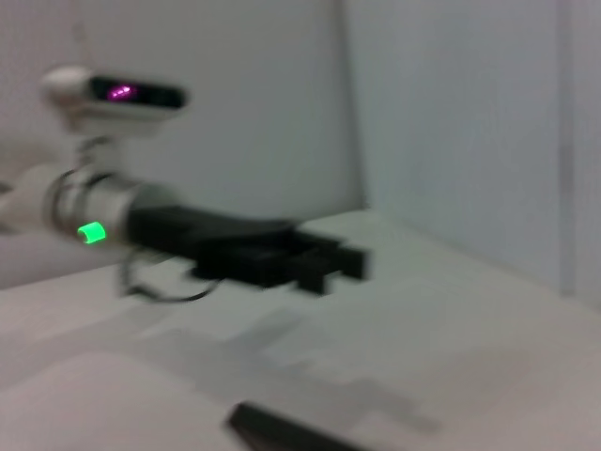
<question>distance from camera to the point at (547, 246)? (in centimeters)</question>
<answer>Maybe 78.8 centimeters.</answer>
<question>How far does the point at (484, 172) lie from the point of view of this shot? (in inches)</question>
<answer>Somewhere near 33.5 inches.</answer>
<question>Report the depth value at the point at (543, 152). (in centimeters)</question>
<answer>74.8 centimeters or so.</answer>
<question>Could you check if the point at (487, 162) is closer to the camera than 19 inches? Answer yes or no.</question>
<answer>No</answer>
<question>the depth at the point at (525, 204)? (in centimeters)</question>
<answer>Estimated at 80.0 centimeters.</answer>
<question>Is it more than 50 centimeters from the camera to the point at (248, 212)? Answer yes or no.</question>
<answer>Yes</answer>
